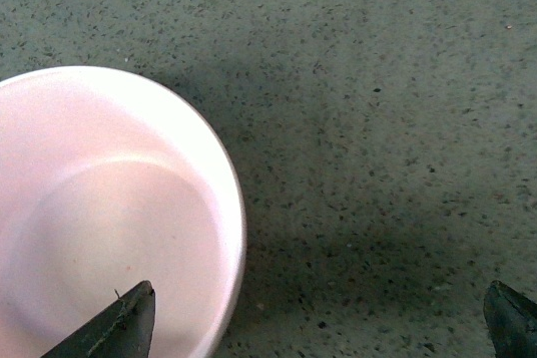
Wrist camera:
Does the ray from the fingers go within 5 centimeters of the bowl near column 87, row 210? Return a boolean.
false
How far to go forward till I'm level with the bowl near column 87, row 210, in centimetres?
6.3 centimeters
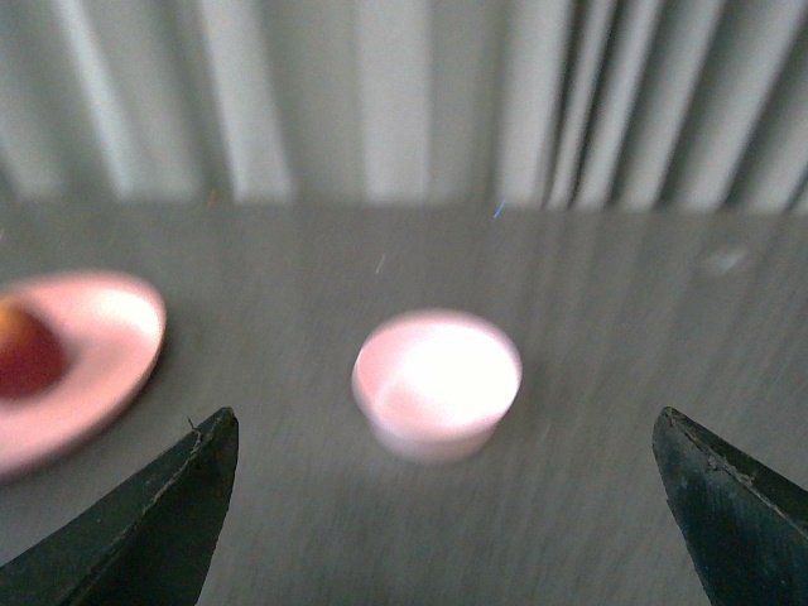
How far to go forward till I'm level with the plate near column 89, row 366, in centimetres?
26.5 centimeters
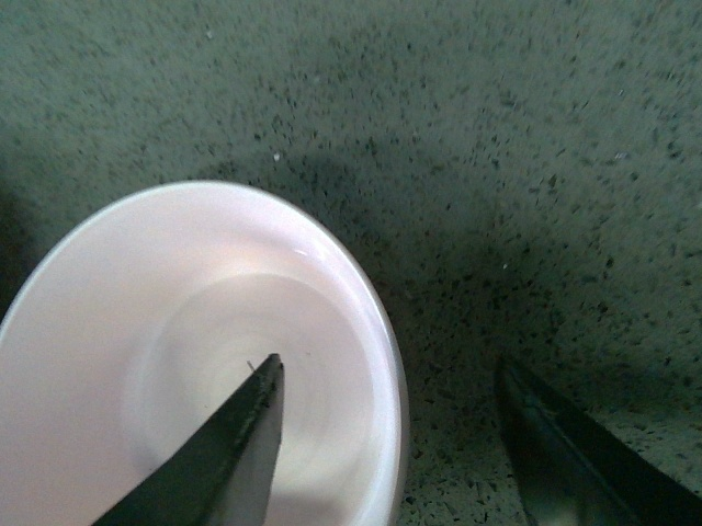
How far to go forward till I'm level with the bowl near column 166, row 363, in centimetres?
3.8 centimeters
